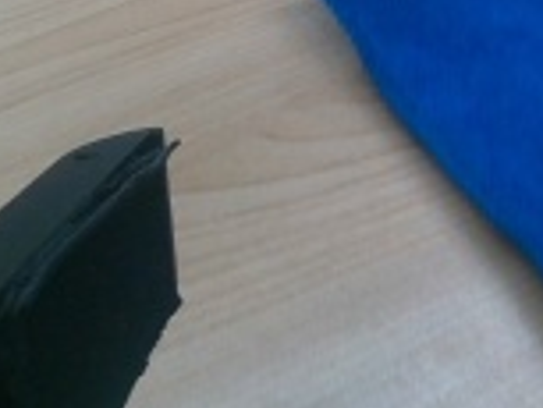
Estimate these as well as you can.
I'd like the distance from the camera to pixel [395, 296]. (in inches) Roughly 6.5 inches
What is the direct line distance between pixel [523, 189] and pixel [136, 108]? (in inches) Roughly 3.8 inches
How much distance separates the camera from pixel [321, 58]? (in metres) Roughly 0.199 metres
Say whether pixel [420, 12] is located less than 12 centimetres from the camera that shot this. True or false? False
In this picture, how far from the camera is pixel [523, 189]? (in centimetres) Roughly 17.2 centimetres
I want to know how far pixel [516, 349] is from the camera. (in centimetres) Roughly 15.7 centimetres
